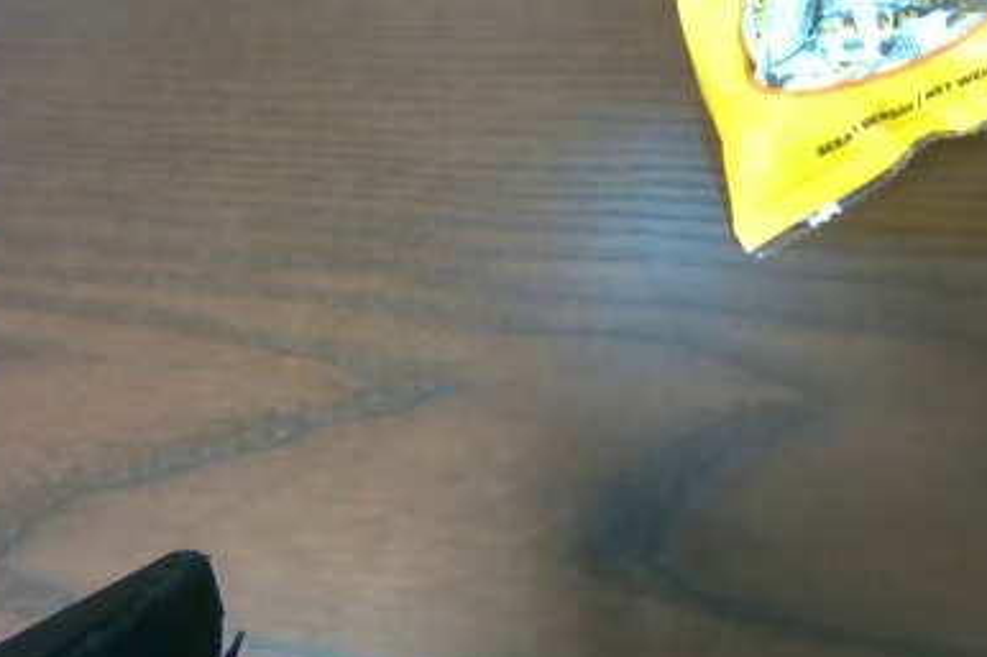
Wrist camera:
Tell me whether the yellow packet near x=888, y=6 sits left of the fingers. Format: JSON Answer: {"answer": false}
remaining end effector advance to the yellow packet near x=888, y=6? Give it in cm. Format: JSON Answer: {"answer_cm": 12.7}
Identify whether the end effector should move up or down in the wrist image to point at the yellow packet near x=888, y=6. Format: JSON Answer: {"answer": "up"}
